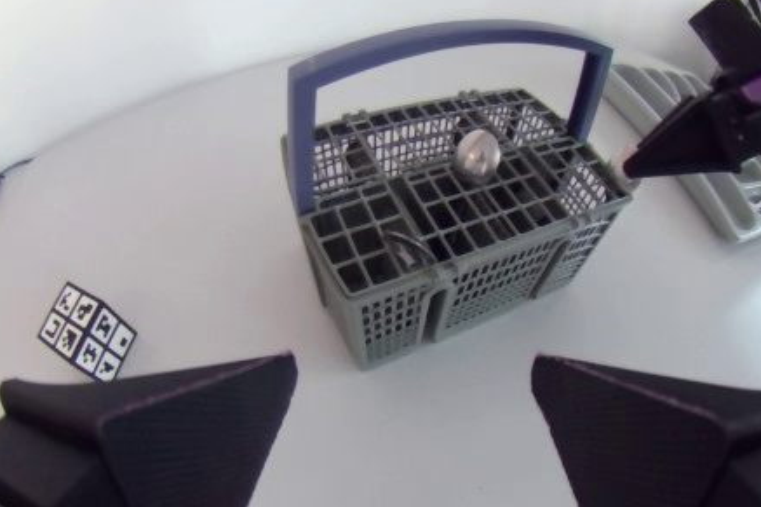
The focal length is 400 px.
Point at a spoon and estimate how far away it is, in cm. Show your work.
Pixel: (479, 150)
Edges: (461, 137), (495, 172)
Size in the image = √((495 − 461)² + (172 − 137)²) = 49 px
Actual size ≈ 3.0 cm
Depth = focal length × actual size ÷ size in the image = 400 × 3.0 ÷ 49 = 24.5 cm
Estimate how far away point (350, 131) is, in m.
0.273
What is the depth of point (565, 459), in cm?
8.5
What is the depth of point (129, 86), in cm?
46.4
